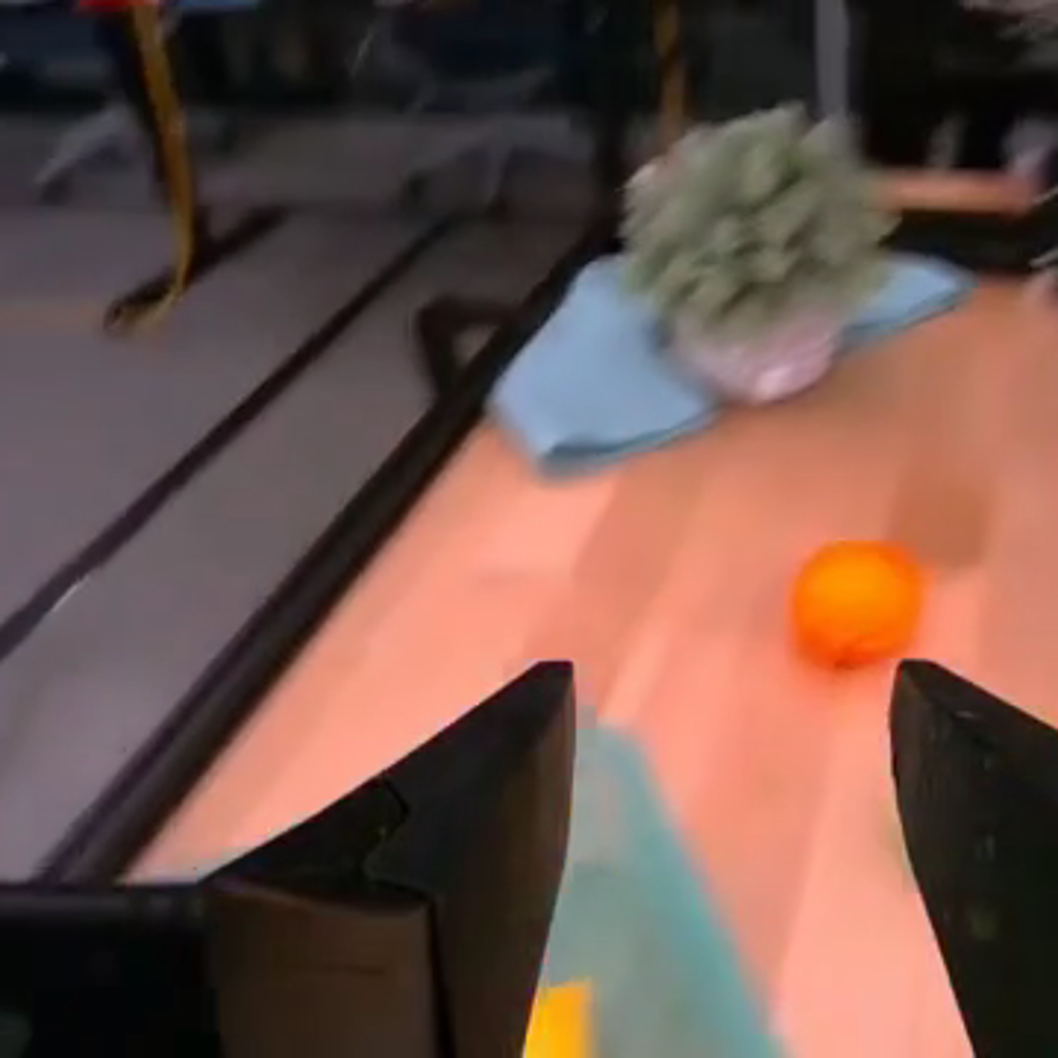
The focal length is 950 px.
Would you mind estimating how wide the peach-orange rounded fruit @ (x=856, y=603) is? -> 5.2 cm or so.
What is the depth value of the peach-orange rounded fruit @ (x=856, y=603)? -> I'd estimate 38.4 cm.
